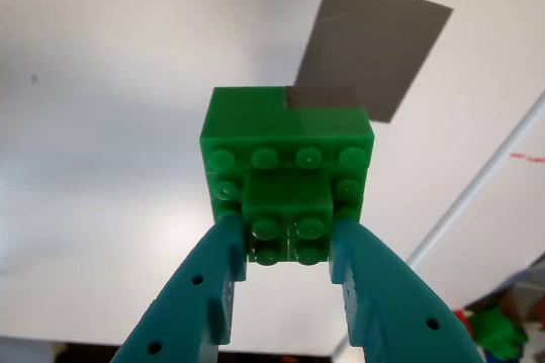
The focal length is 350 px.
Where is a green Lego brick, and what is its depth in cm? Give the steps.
Location: (502, 337)
Edges: (475, 314), (521, 353)
Span in the image = sqrt((521 - 475)**2 + (353 - 314)**2) = 60 px
Actual span ~ 4.2 cm
Depth = focal length * actual span / span in the image = 350 * 4.2 / 60 = 24.5 cm
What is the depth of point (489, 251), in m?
0.219
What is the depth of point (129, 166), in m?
0.166
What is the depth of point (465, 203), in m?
0.190
